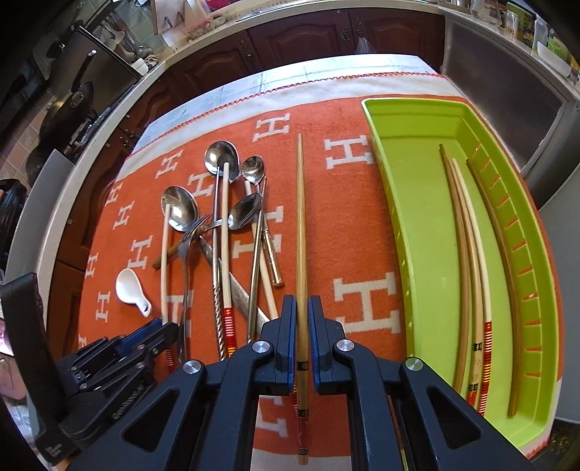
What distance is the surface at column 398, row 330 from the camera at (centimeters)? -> 13.9
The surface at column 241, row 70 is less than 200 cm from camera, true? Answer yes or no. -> Yes
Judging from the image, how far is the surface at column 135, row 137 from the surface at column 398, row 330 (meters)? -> 0.792
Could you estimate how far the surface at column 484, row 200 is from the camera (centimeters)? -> 15.0
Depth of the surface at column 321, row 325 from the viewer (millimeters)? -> 89
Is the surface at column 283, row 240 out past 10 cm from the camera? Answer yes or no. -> Yes
